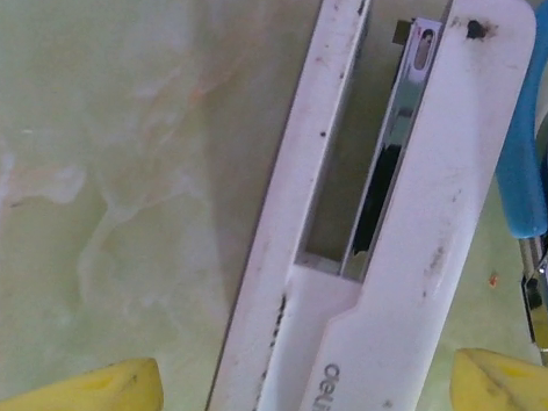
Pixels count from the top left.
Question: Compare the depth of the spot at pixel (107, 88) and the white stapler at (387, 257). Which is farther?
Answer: The spot at pixel (107, 88).

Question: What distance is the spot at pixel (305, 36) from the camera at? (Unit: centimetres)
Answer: Roughly 11.1 cm.

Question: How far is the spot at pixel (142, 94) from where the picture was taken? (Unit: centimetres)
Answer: Roughly 11.9 cm.

